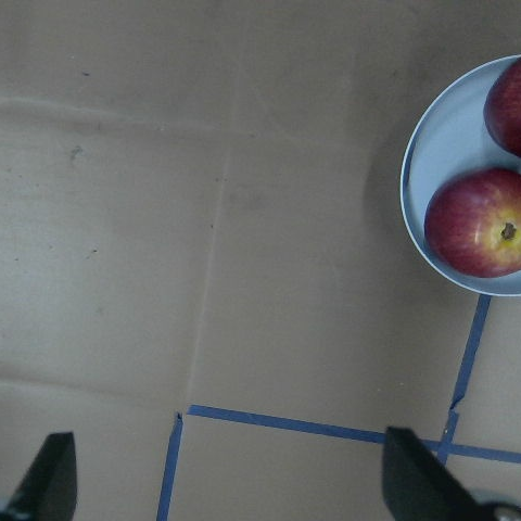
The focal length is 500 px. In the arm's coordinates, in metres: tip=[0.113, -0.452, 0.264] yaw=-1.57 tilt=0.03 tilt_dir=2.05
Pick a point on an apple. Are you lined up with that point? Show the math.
Apple: pixel (480, 216)
Where the gripper would land: (214, 292)
Error right in the picture ≈ 0.182 m
Error up in the picture ≈ 0.063 m
Picture right, in the arm's axes = (cos(yaw), sin(yaw)) = (cos(-1.57), sin(-1.57)) = (0.001, -1.000)
Picture up, in the arm's axes = (-sin(yaw), cos(yaw)) = (1.000, 0.001)
Move = error right * picture right + error up * picture up = 0.182 * (0.001, -1.000) + 0.063 * (1.000, 0.001) = (0.063, -0.182) m
Goal = tip + move = (0.113, -0.452) + (0.063, -0.182) = (0.176, -0.634) m
Length of the move = sqrt(0.063^2 + (-0.182)^2) = 0.193 m
Lined up (within 0.02 m)? 0.193 >= 0.02, so no
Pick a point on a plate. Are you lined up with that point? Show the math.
Plate: pixel (450, 143)
Where the gripper would land: (214, 292)
Error right in the picture ≈ 0.188 m
Error up in the picture ≈ 0.118 m
Picture right, in the arm's axes = (cos(yaw), sin(yaw)) = (cos(-1.57), sin(-1.57)) = (0.001, -1.000)
Picture up, in the arm's axes = (-sin(yaw), cos(yaw)) = (1.000, 0.001)
Move = error right * picture right + error up * picture up = 0.188 * (0.001, -1.000) + 0.118 * (1.000, 0.001) = (0.118, -0.188) m
Goal = tip + move = (0.113, -0.452) + (0.118, -0.188) = (0.231, -0.640) m
Length of the move = sqrt(0.118^2 + (-0.188)^2) = 0.222 m
Lined up (within 0.02 m)? 0.222 >= 0.02, so no
